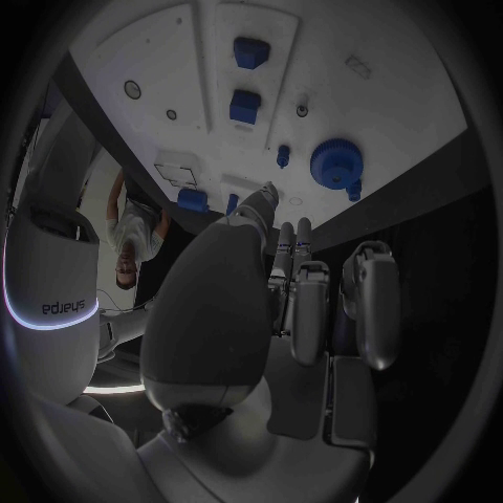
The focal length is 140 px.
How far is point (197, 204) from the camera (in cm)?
26.5
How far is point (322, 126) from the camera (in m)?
0.10
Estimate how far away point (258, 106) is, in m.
0.10
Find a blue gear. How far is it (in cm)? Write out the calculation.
Pixel: (335, 165)
Edges: (336, 138), (336, 189)
Apparent size = 189 - 138 = 51 px
Real size ≈ 4.6 cm
Depth = focal length × real size / apparent size = 140 × 4.6 / 51 = 12.6 cm
